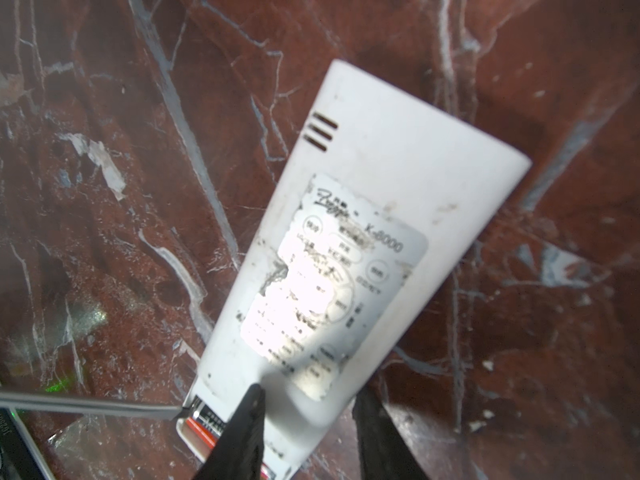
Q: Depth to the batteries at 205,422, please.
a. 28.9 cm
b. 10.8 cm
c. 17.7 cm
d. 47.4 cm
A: b
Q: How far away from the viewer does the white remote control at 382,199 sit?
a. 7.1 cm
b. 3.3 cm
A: a
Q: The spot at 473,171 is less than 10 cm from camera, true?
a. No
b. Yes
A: b
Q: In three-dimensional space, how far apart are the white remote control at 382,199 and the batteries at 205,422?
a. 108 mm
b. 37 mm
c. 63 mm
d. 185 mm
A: a
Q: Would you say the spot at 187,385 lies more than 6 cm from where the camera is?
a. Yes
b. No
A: a
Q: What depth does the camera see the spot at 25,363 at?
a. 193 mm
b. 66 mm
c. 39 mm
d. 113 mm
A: a
